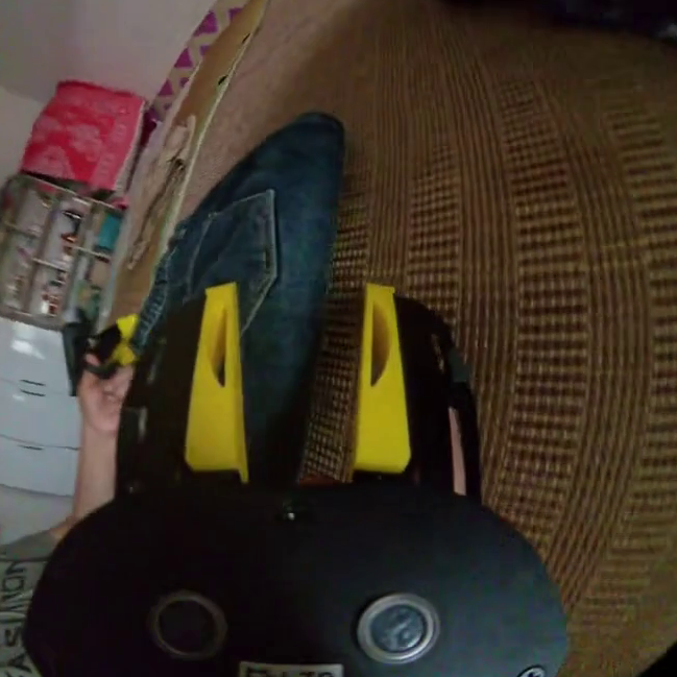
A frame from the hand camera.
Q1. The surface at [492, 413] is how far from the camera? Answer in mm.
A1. From where the picture was taken, the surface at [492, 413] is about 135mm away.

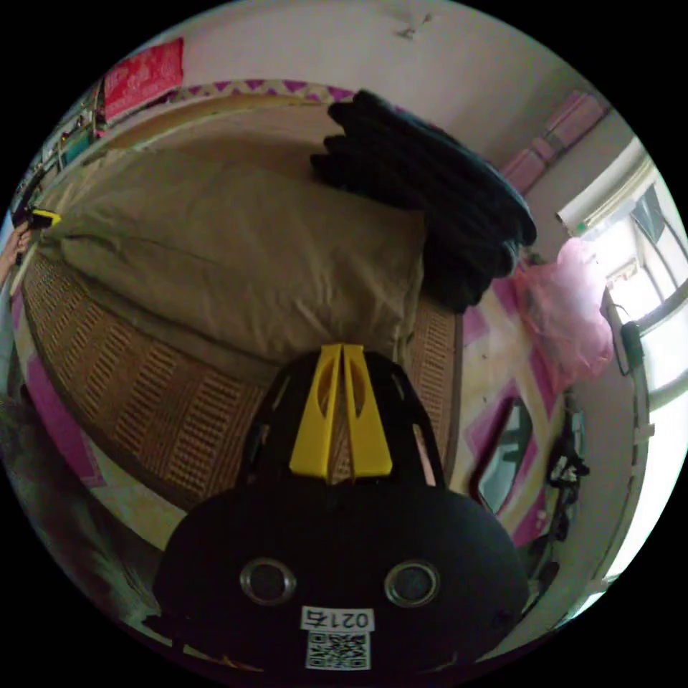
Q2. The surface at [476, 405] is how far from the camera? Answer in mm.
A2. From where the picture was taken, the surface at [476, 405] is about 262mm away.

